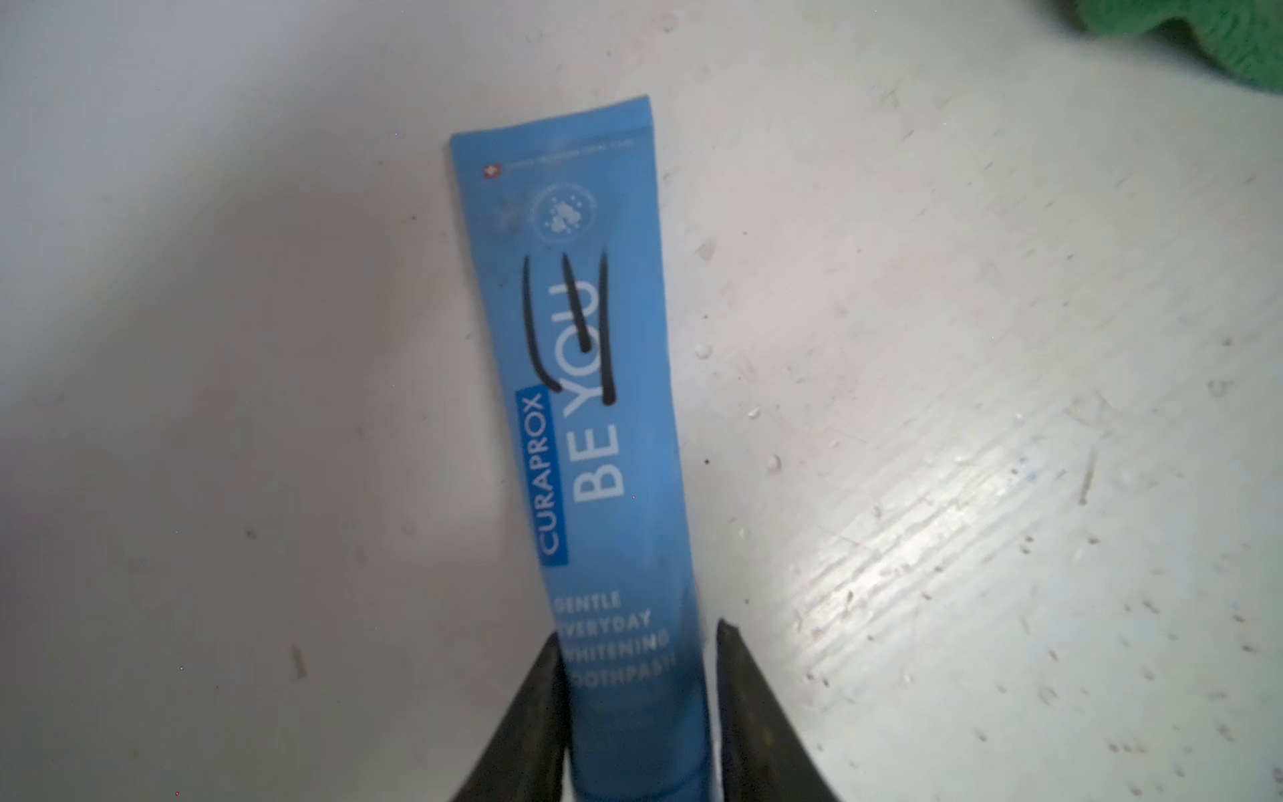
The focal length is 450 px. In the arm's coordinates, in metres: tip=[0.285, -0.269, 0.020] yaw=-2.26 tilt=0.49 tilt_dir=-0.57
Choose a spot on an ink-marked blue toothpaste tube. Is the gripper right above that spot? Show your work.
Ink-marked blue toothpaste tube: pixel (589, 416)
Going straight down, the gripper lands at: (640, 648)
Gap right in the image ≈ -0.008 m
Gap up in the image ≈ 0.046 m
Image right, in the arm's axes = (cos(yaw), sin(yaw)) = (cos(-2.26), sin(-2.26)) = (-0.636, -0.772)
Image up, in the arm's axes = (-sin(yaw), cos(yaw)) = (0.772, -0.636)
Move = gap right × image right + gap up × image up = -0.008 × (-0.636, -0.772) + 0.046 × (0.772, -0.636) = (0.041, -0.023) m
New position = tip + move = (0.285, -0.269) + (0.041, -0.023) = (0.326, -0.292) m
Length of the move = √(0.041² + (-0.023)²) = 0.047 m
Lined up (within 0.02 m)? 0.047 ≥ 0.02, so no
